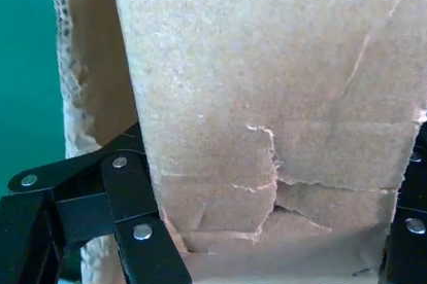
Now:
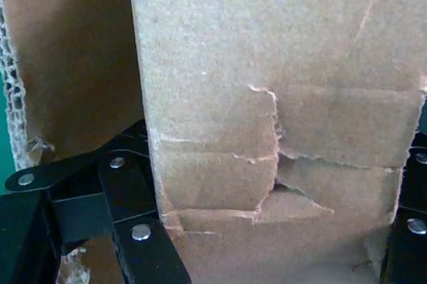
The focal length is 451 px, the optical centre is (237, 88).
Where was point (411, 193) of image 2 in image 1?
on the gripper
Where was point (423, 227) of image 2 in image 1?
on the gripper
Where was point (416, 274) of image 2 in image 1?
on the gripper
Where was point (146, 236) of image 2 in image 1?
on the gripper
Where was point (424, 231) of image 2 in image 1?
on the gripper
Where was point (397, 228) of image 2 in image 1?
on the gripper
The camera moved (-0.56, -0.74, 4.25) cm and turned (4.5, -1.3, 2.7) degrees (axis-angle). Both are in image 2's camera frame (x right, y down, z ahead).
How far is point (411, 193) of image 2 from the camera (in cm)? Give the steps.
In image 1: it moves with the camera, so can't triangulate
Estimated depth ≈ 10.8 cm
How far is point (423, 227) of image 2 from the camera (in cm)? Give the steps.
In image 1: it moves with the camera, so can't triangulate
Estimated depth ≈ 9.6 cm
